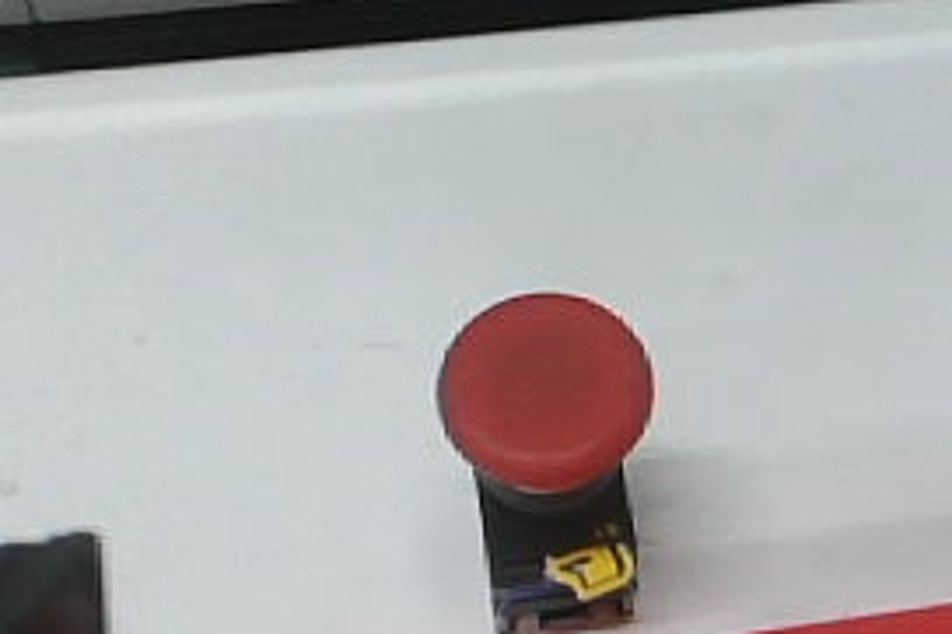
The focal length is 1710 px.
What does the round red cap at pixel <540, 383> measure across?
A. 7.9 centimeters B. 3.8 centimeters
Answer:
B.
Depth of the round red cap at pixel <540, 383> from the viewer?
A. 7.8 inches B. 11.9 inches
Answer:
B.
